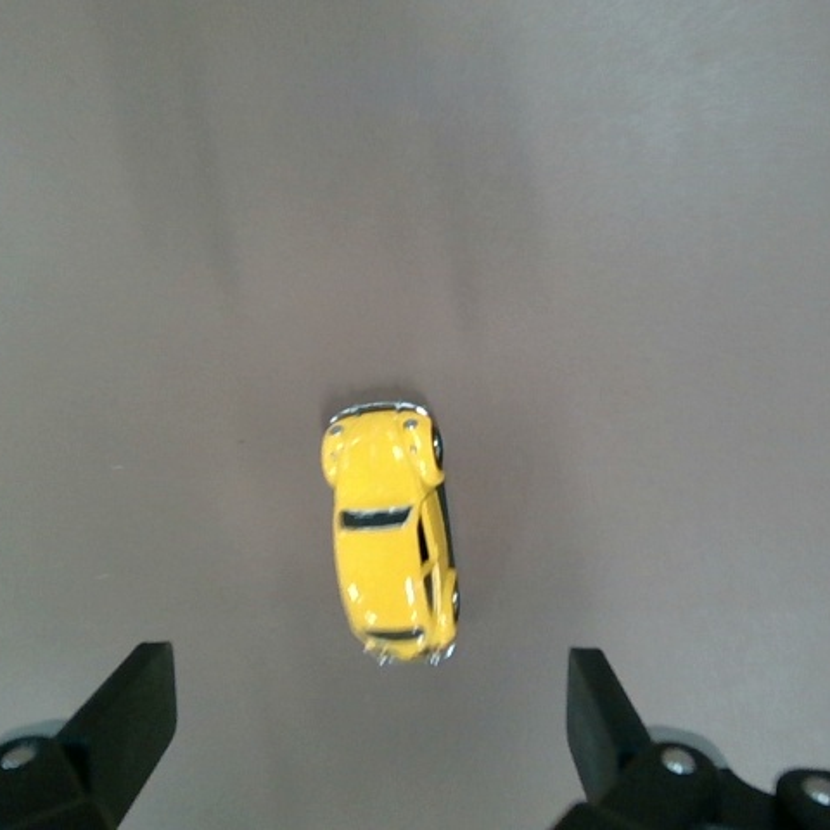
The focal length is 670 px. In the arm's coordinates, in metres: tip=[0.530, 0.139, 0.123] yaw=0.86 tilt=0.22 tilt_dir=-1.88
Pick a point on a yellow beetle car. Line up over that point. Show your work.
Yellow beetle car: pixel (379, 448)
Going straight down, the gripper lands at: (451, 501)
Offset right in the picture ≈ -0.026 m
Offset up in the picture ≈ 0.027 m
Picture right, in the arm's axes = (cos(yaw), sin(yaw)) = (cos(0.86), sin(0.86)) = (0.652, 0.758)
Picture up, in the arm's axes = (-sin(yaw), cos(yaw)) = (-0.758, 0.652)
Move = offset right × picture right + offset up × picture up = -0.026 × (0.652, 0.758) + 0.027 × (-0.758, 0.652) = (-0.037, -0.002) m
Target = tip + move = (0.530, 0.139) + (-0.037, -0.002) = (0.493, 0.137) m
Distance to move = √((-0.037)² + (-0.002)²) = 0.037 m
Lined up before moving (within 0.02 m)? 0.037 ≥ 0.02, so no
